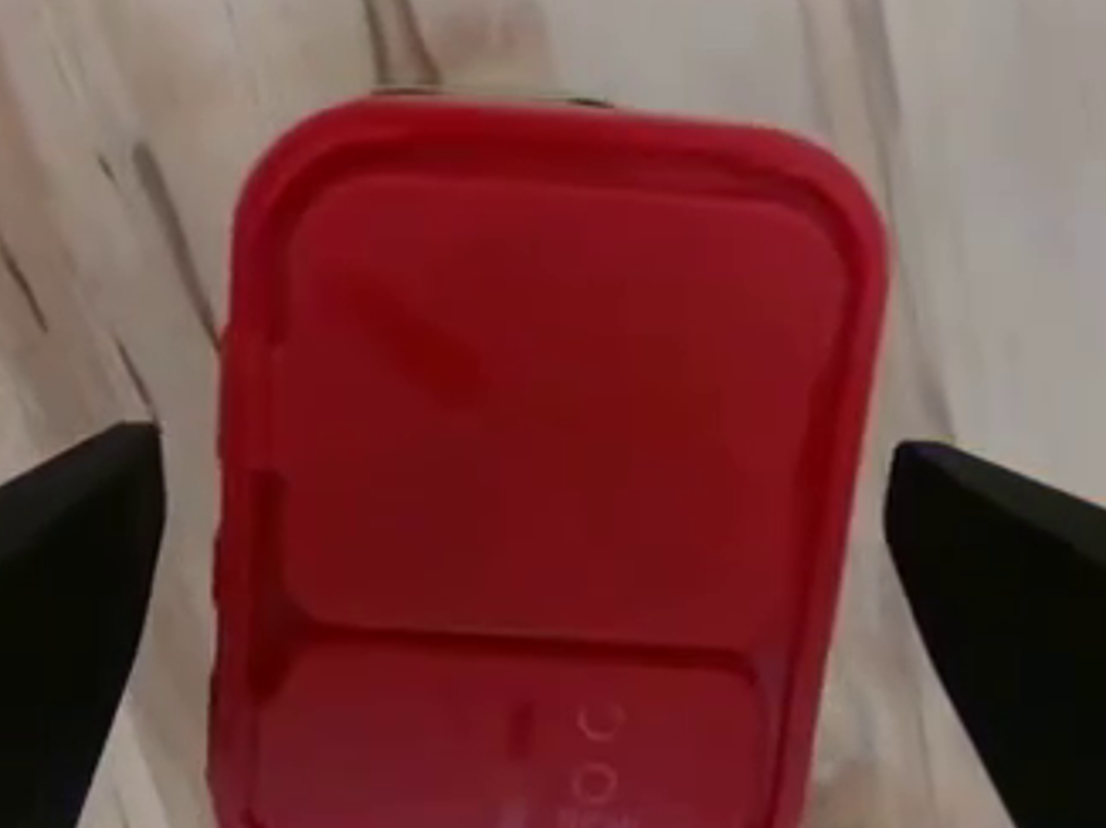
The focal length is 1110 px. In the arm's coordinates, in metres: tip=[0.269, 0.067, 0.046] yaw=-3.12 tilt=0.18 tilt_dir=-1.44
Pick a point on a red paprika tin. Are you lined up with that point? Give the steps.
Red paprika tin: pixel (551, 490)
Where the gripper would land: (534, 481)
Offset right in the image ≈ -0.001 m
Offset up in the image ≈ 0.009 m
Image right, in the arm's axes = (cos(yaw), sin(yaw)) = (cos(-3.12), sin(-3.12)) = (-1.000, -0.022)
Image up, in the arm's axes = (-sin(yaw), cos(yaw)) = (0.022, -1.000)
Move = offset right × image right + offset up × image up = -0.001 × (-1.000, -0.022) + 0.009 × (0.022, -1.000) = (0.001, -0.009) m
New position = tip + move = (0.269, 0.067) + (0.001, -0.009) = (0.270, 0.058) m
Length of the move = √(0.001² + (-0.009)²) = 0.009 m
Lined up (within 0.02 m)? 0.009 < 0.02, so yes
